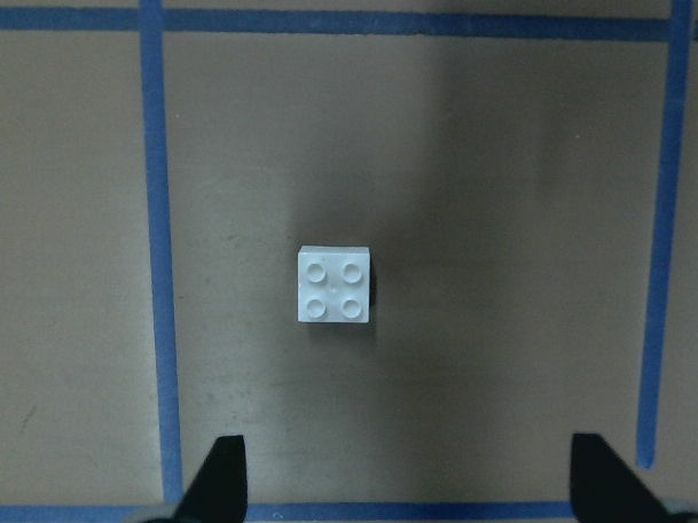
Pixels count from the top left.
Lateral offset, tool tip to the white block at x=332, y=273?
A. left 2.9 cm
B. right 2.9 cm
A

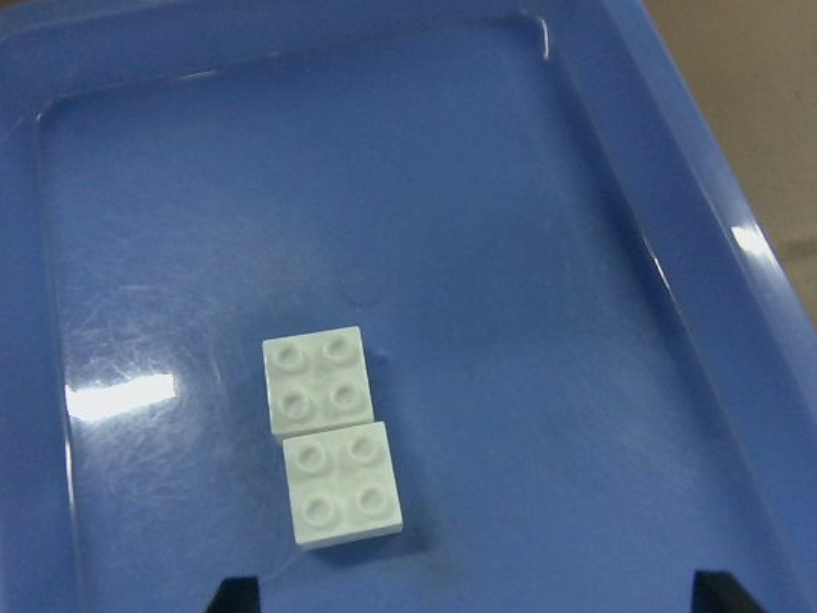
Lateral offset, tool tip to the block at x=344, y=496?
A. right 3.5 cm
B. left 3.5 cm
B

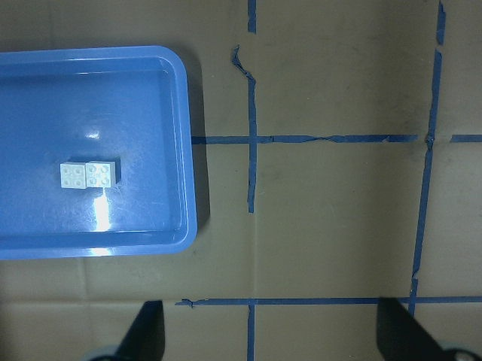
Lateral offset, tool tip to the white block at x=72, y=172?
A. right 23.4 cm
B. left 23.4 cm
B

